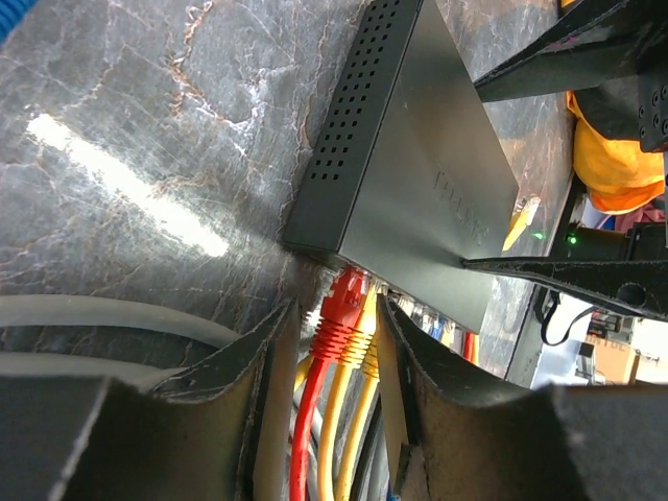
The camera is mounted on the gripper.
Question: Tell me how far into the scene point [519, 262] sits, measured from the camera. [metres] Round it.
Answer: 0.18 m

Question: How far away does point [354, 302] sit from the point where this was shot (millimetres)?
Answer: 150 mm

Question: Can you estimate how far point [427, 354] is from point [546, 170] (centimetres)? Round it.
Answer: 39 cm

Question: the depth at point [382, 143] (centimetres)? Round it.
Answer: 13 cm

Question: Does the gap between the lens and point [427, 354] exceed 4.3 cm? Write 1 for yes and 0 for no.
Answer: 1

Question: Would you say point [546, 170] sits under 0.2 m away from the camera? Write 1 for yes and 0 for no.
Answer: 0

